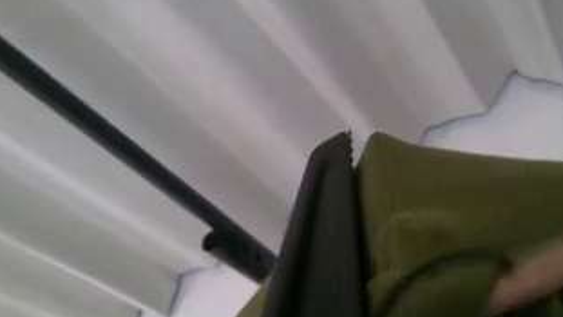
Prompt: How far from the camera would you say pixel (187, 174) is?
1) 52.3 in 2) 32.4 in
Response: 1) 52.3 in

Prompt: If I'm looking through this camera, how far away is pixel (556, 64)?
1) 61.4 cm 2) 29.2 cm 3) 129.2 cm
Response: 3) 129.2 cm

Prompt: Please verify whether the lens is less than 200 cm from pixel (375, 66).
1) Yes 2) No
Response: 1) Yes

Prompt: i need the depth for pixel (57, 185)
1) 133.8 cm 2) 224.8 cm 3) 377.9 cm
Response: 1) 133.8 cm

